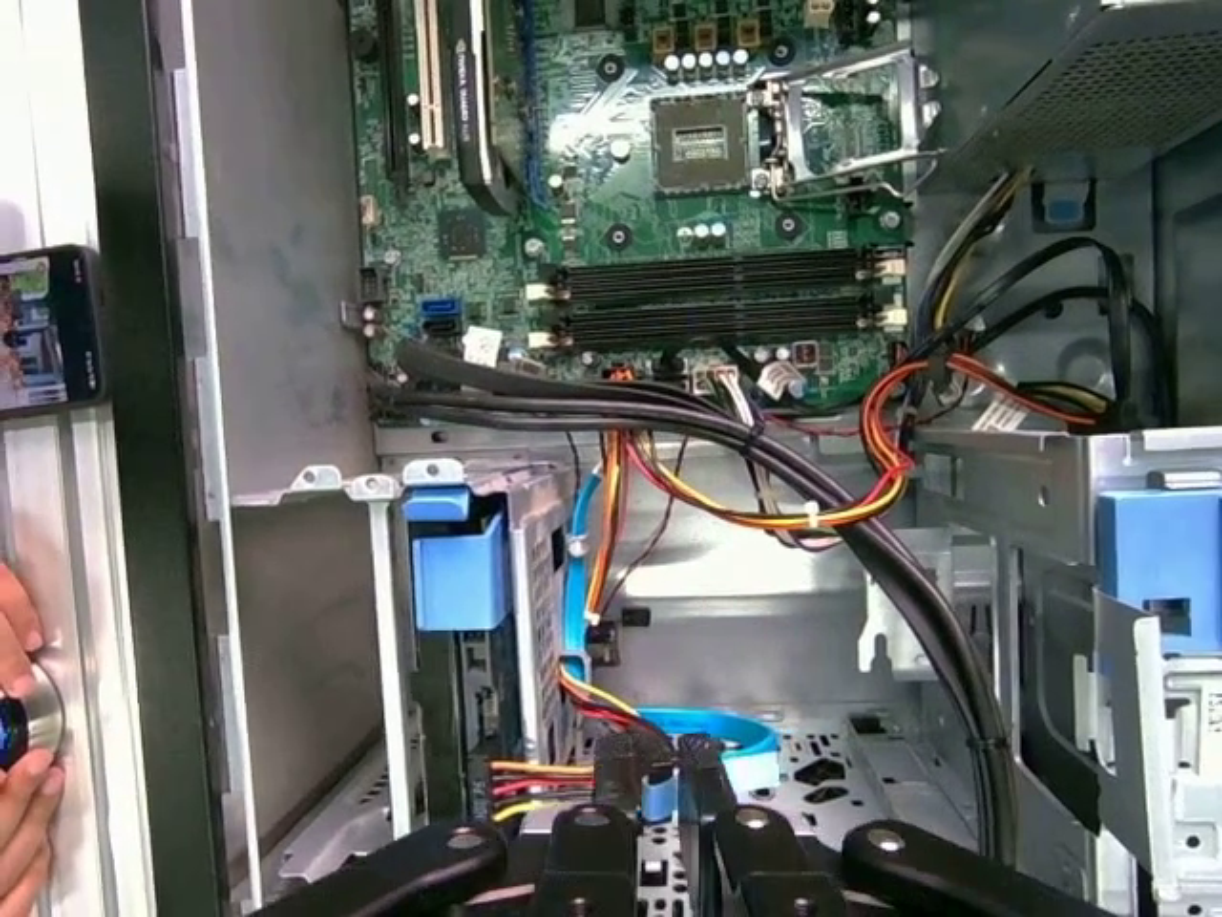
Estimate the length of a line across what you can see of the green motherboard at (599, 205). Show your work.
True span ~ 24.1 cm
Edge pixels: (361, 205), (902, 205)
Span in pixels = 902 - 361 = 541 px
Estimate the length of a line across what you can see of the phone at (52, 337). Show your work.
True span ~ 8.0 cm
Edge pixels: (52, 249), (52, 411)
Span in pixels = 411 - 249 = 162 px
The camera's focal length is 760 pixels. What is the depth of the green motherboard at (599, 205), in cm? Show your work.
Depth = focal length * true span / span in pixels = 760 * 24.1 / 541 = 33.9 cm
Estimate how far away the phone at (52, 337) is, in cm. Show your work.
Depth = focal length * true span / span in pixels = 760 * 8.0 / 162 = 37.5 cm
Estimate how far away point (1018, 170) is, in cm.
30.7
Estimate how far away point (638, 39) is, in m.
0.33
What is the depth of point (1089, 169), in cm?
31.2
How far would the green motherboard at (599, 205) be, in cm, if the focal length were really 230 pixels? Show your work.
Depth = focal length * true span / span in pixels = 230 * 24.1 / 541 = 10.2 cm
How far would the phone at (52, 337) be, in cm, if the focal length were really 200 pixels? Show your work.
Depth = focal length * true span / span in pixels = 200 * 8.0 / 162 = 9.9 cm
